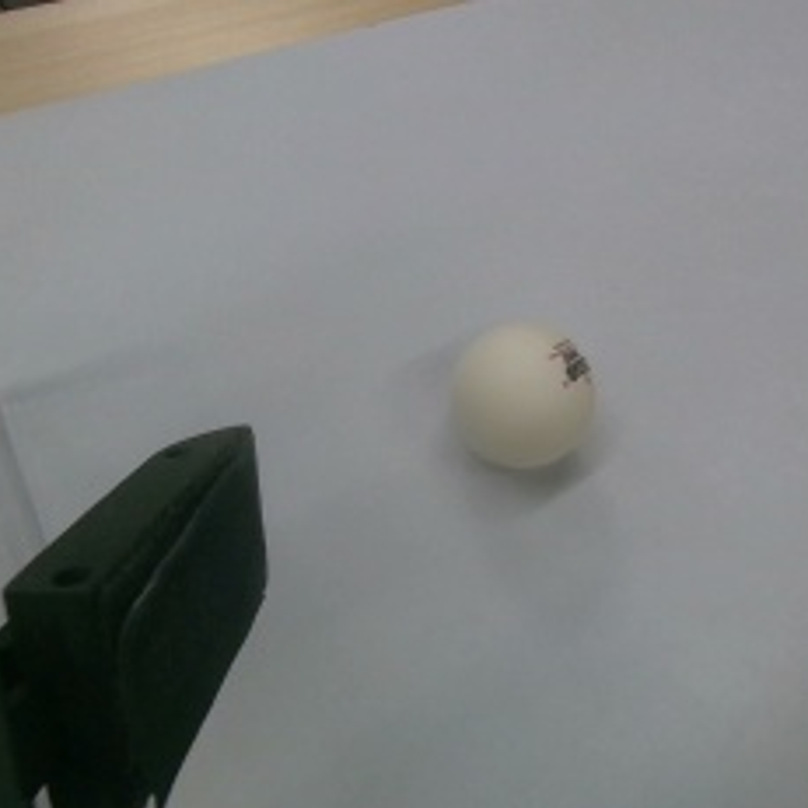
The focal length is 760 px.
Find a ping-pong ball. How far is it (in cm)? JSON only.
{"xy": [522, 376], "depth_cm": 19.3}
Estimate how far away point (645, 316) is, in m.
0.258
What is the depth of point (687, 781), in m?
0.180
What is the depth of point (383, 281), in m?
0.253
